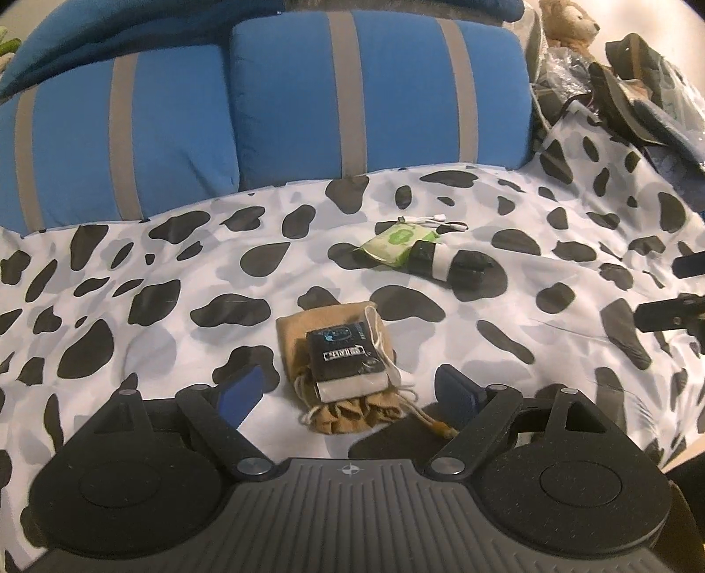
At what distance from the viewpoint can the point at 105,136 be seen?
1.226 feet

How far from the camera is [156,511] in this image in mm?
42

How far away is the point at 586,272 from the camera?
326mm

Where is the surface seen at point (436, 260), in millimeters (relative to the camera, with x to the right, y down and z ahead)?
(95, -36, 349)

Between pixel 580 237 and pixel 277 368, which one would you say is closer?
pixel 277 368

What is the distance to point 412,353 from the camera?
0.284m

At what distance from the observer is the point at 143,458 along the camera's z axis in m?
0.055

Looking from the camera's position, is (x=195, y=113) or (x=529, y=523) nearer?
(x=529, y=523)

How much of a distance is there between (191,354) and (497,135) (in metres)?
0.631

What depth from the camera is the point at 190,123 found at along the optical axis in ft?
1.415

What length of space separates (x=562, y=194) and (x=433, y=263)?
40.0 cm

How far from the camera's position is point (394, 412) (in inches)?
9.06

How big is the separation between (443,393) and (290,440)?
14.0 centimetres

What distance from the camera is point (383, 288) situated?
1.155 feet

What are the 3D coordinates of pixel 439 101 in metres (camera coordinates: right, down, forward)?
(0.159, -0.340, 0.493)

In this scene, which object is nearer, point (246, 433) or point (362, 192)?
point (246, 433)

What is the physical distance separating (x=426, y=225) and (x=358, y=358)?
0.289 meters

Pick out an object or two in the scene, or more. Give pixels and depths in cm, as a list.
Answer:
- tan drawstring pouch [339,414]: 22.3 cm
- small dark box [346,359]: 23.0 cm
